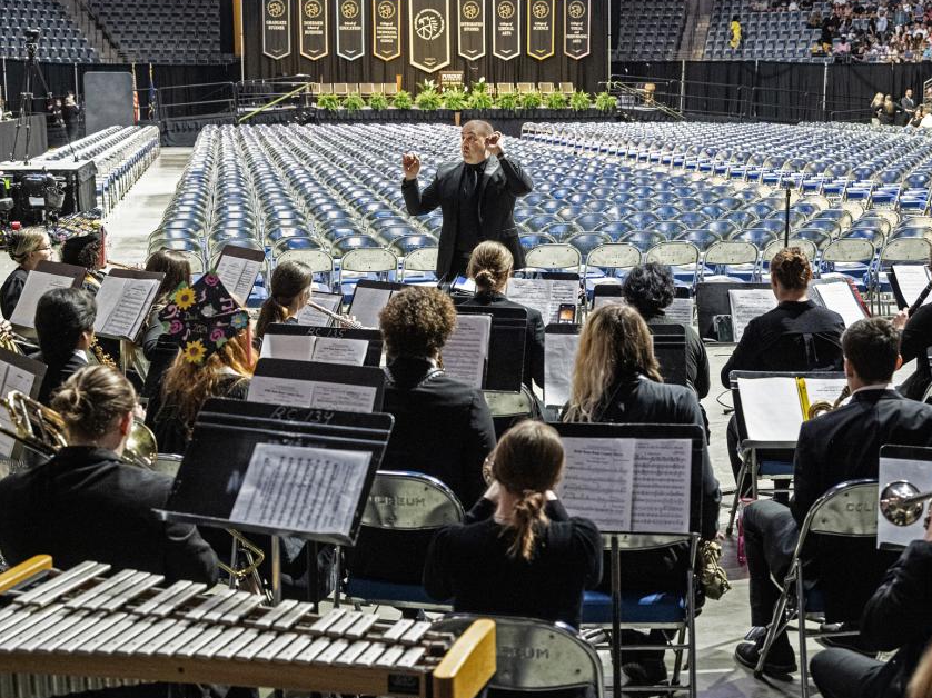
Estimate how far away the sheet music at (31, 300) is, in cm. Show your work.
Edges: (58, 273), (12, 324)
Actual size ~ 34.2 cm
Apparent size = sqrt((58 - 12)**2 + (324 - 273)**2) = 69 px
Focal length ~ 1280 px
Distance = focal length * actual size / apparent size = 1280 * 34.2 / 69 = 634.4 cm
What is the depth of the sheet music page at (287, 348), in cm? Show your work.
Edges: (261, 345), (313, 348)
Actual size ~ 21.6 cm
Apparent size = sqrt((313 - 261)**2 + (348 - 345)**2) = 52 px
Distance = focal length * actual size / apparent size = 1280 * 21.6 / 52 = 531.7 cm
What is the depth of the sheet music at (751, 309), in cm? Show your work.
Edges: (734, 289), (735, 342)
Actual size ~ 28.2 cm
Apparent size = sqrt((735 - 734)**2 + (342 - 289)**2) = 53 px
Distance = focal length * actual size / apparent size = 1280 * 28.2 / 53 = 681.1 cm
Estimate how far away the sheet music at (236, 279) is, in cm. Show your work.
Edges: (262, 251), (239, 303)
Actual size ~ 31.6 cm
Apparent size = sqrt((262 - 239)**2 + (303 - 251)**2) = 57 px
Distance = focal length * actual size / apparent size = 1280 * 31.6 / 57 = 709.6 cm
